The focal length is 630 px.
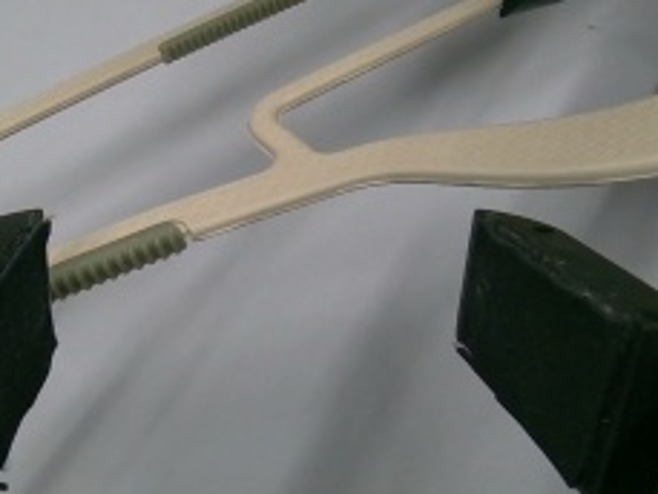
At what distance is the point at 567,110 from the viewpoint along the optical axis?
0.666 feet

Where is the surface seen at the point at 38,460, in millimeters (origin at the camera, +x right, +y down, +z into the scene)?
(-73, 54, 146)

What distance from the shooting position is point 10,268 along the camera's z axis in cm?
7.9

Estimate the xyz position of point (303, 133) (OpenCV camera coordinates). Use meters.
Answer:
(-0.009, -0.037, 0.207)

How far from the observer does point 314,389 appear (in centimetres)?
15.5

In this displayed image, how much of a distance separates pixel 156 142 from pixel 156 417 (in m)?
0.10

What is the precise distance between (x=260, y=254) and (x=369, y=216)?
0.03 metres

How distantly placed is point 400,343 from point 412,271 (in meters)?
0.02

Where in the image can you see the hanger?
[498, 168]

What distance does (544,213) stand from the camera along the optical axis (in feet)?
0.60

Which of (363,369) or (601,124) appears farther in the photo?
(363,369)

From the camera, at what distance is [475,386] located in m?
0.15

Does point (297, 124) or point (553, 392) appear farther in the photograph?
point (297, 124)

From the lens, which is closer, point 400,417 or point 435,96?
point 400,417

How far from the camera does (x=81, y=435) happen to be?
0.491 feet

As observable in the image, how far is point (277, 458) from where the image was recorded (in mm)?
145

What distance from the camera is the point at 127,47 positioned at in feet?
0.81

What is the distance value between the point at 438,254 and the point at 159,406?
0.276 ft
